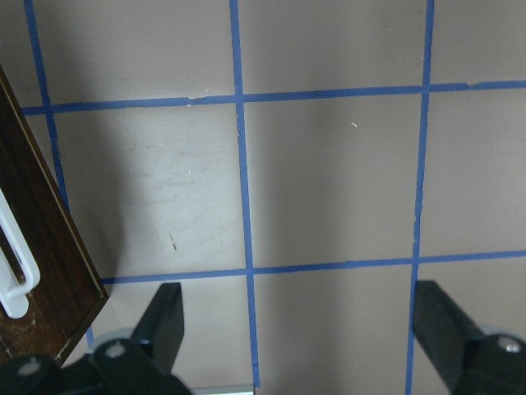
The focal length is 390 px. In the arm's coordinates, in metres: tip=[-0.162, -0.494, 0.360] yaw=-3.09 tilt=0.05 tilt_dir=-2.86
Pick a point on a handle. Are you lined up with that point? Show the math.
Handle: pixel (13, 299)
Going straight down, the gripper lands at: (271, 174)
Error right in the image ≈ -0.246 m
Error up in the image ≈ -0.089 m
Image right, in the arm's axes = (cos(yaw), sin(yaw)) = (cos(-3.09), sin(-3.09)) = (-0.999, -0.052)
Image up, in the arm's axes = (-sin(yaw), cos(yaw)) = (0.052, -0.999)
Move = error right × image right + error up × image up = -0.246 × (-0.999, -0.052) + (-0.089) × (0.052, -0.999) = (0.241, 0.102) m
New position = tip + move = (-0.162, -0.494) + (0.241, 0.102) = (0.079, -0.392) m
Length of the move = √(0.241² + 0.102²) = 0.262 m
Lined up (within 0.02 m)? 0.262 ≥ 0.02, so no
